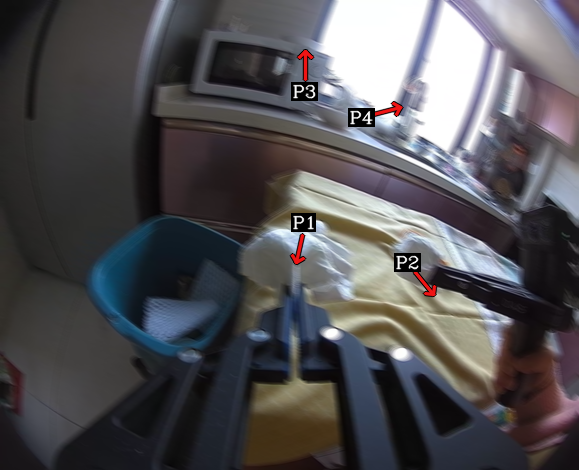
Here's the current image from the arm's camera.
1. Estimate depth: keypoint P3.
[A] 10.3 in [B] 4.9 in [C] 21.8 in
C
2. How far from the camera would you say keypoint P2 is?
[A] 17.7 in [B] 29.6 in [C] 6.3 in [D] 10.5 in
D
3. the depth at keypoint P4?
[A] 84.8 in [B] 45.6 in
B
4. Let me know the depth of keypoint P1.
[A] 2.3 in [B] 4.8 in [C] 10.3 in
B
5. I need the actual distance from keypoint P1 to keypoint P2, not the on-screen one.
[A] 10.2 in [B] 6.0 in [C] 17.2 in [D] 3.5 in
A
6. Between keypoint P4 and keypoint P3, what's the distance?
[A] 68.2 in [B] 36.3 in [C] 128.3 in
B
